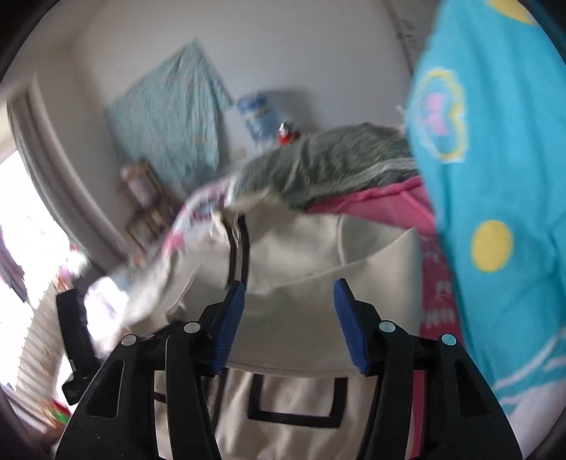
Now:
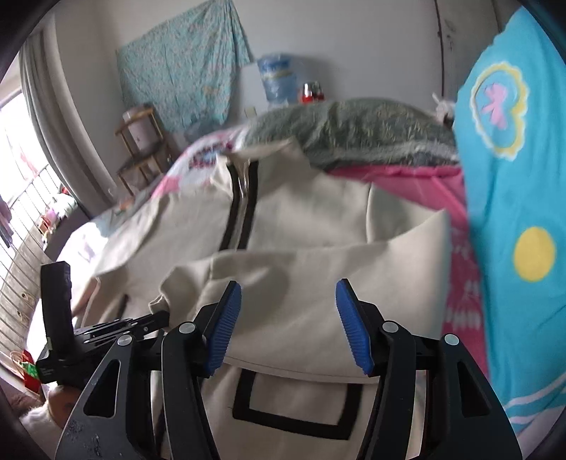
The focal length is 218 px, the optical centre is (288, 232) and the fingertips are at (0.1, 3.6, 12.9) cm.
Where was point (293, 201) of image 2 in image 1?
[279, 242]
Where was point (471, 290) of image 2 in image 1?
[443, 289]
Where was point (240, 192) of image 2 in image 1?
[235, 242]
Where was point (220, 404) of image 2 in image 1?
[238, 409]
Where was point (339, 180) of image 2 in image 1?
[314, 217]
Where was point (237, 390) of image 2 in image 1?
[250, 396]
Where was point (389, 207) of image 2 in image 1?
[359, 233]
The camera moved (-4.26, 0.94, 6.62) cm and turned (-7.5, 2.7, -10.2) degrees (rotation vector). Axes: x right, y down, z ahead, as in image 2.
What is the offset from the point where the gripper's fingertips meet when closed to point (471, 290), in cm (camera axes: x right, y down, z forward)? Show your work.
Match in image 1: (443, 289)
Lens distortion: too large to triangulate
Estimated depth: about 19.9 cm
Right of the camera: about 23.7 cm
Down from the camera: about 7.5 cm
From the fingertips = (right, down, depth) - fingertips = (23.7, 7.5, 19.9) - (0.1, 3.6, 12.9) = (23.6, 3.9, 7.0) cm
Would closing now pinch that exact spot? no
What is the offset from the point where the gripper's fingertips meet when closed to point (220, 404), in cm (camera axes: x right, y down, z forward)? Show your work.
Match in image 1: (238, 409)
Lens distortion: too large to triangulate
Estimated depth: about 16.1 cm
Right of the camera: about -6.8 cm
Down from the camera: about 17.5 cm
From the fingertips = (right, down, depth) - fingertips = (-6.8, 17.5, 16.1) - (0.1, 3.6, 12.9) = (-6.9, 13.9, 3.2) cm
Would closing now pinch that exact spot? no
